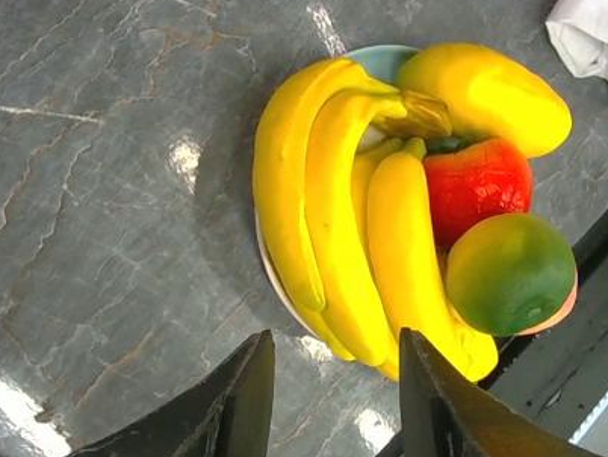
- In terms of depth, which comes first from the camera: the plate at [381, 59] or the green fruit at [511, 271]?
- The green fruit is the nearer one.
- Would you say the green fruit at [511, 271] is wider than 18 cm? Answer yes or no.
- No.
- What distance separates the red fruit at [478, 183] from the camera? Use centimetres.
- About 35 cm from the camera.
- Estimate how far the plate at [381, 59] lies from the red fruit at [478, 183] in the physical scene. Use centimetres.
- Close to 11 cm.
